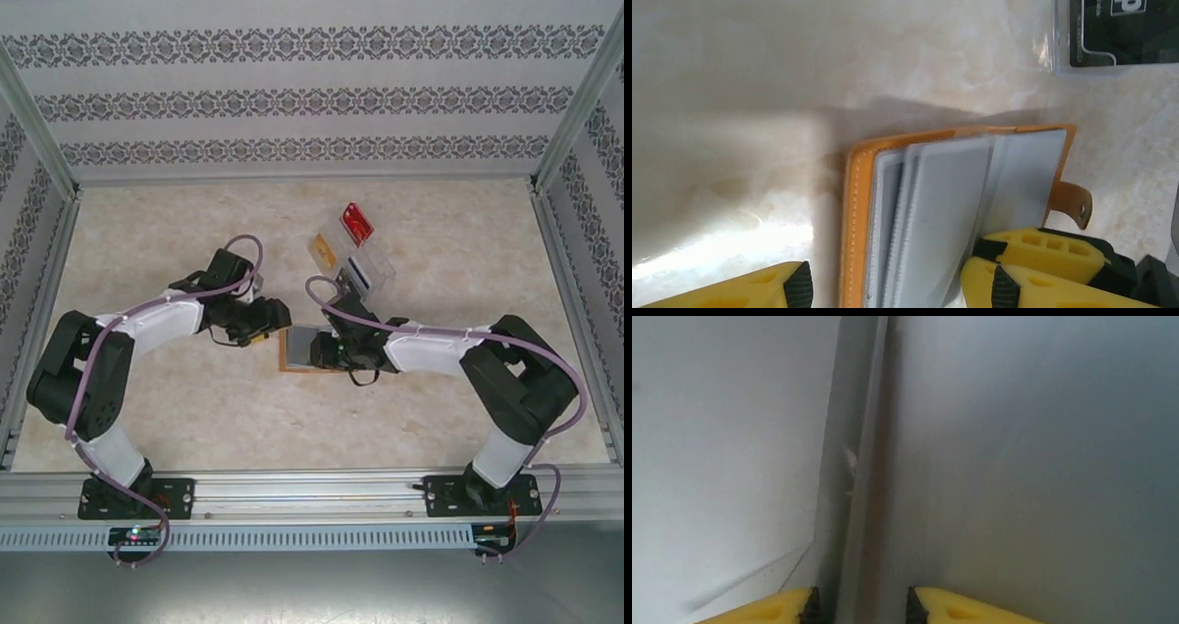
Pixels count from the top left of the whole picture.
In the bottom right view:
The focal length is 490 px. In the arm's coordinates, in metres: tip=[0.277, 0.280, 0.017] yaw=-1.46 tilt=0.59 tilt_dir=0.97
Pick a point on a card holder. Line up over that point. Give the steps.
Card holder: at (713, 432)
Spot straight below the gripper: (868, 609)
Error right in the image ≈ -0.028 m
Error up in the image ≈ 0.034 m
Image right, in the arm's axes = (cos(yaw), sin(yaw)) = (cos(-1.46), sin(-1.46)) = (0.111, -0.994)
Image up, in the arm's axes = (-sin(yaw), cos(yaw)) = (0.994, 0.111)
Move = error right × image right + error up × image up = -0.028 × (0.111, -0.994) + 0.034 × (0.994, 0.111) = (0.031, 0.032) m
Target = tip + move = (0.277, 0.280) + (0.031, 0.032) = (0.308, 0.312) m
Distance to move = √(0.031² + 0.032²) = 0.045 m
Lined up to begin with (within 0.02 m)? 0.045 ≥ 0.02, so no
